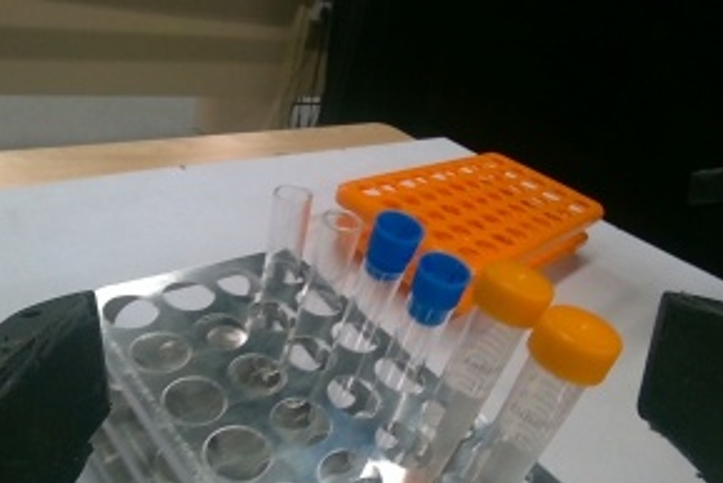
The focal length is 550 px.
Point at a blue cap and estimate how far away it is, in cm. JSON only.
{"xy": [441, 276], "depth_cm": 15.9}
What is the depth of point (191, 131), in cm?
229.8
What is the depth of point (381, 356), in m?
0.206
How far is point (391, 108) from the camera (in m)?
1.543
